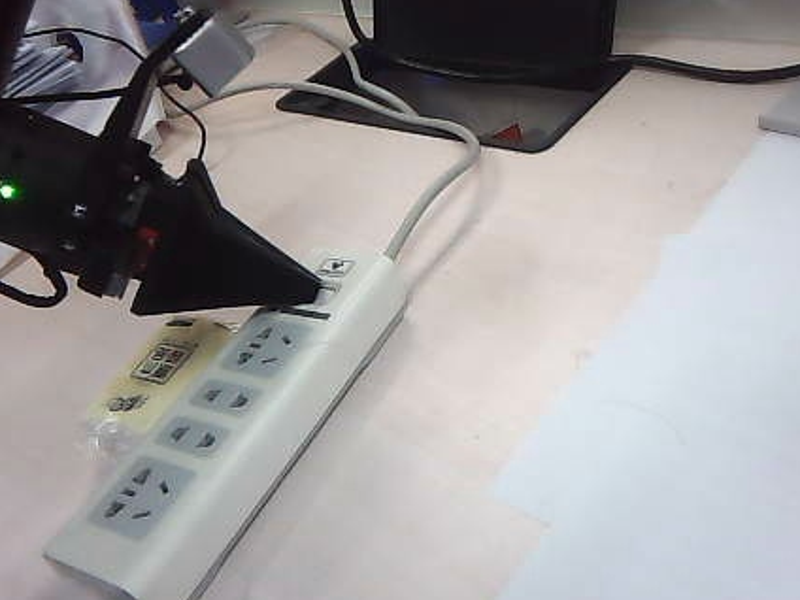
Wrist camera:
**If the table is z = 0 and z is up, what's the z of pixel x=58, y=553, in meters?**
Approx. 0.035 m

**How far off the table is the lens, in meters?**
Approx. 0.272 m

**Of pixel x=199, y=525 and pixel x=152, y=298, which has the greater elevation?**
Pixel x=152, y=298

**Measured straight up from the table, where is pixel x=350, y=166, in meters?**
Approx. 0.000 m

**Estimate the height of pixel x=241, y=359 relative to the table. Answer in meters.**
Approx. 0.034 m

